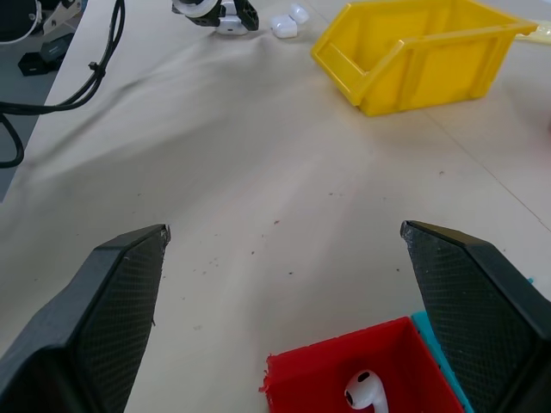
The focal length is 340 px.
quick q: the point at [368, 162] under 20 cm from the cam? (yes/no)
Answer: no
I wonder if the point at [152, 244] is further away from the camera than the point at [484, 329]. (yes/no)
Answer: yes
Tell which is farther away: the point at [288, 70] or the point at [310, 175].
Answer: the point at [288, 70]
